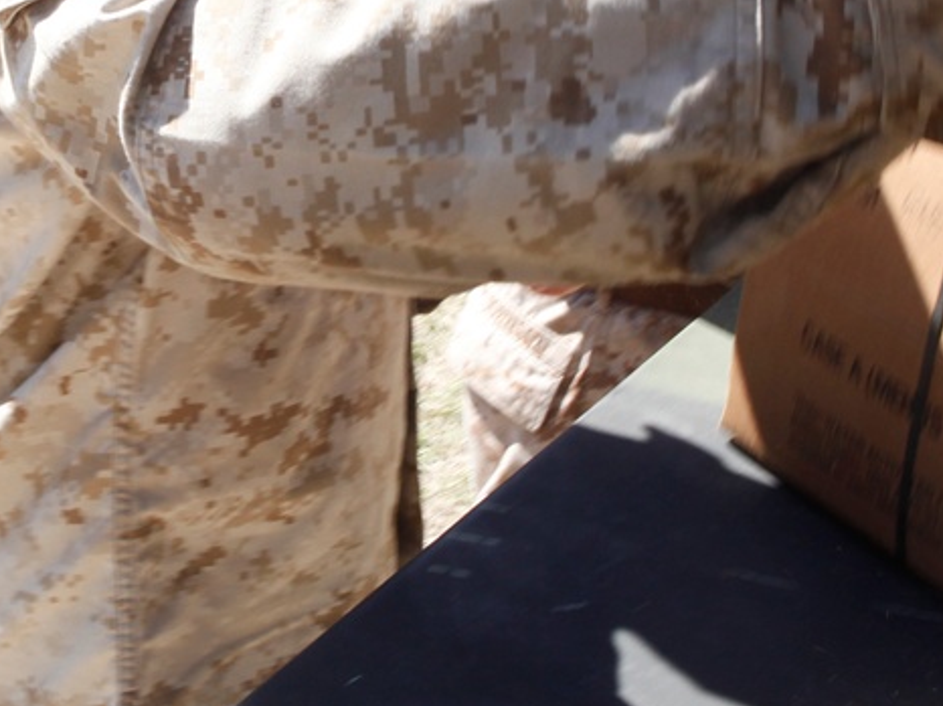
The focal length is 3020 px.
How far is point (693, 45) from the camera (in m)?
3.395
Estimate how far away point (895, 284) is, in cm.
373.7
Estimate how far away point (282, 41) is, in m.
3.398
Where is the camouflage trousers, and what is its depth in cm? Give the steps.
Position in the image: (541, 367)
Endpoints: (464, 423), (636, 304)
Apparent size = √((636 - 464)² + (423 - 304)²) = 209 px
Actual size ≈ 29.0 cm
Depth = focal length · actual size / apparent size = 3020 · 29.0 / 209 = 419.0 cm
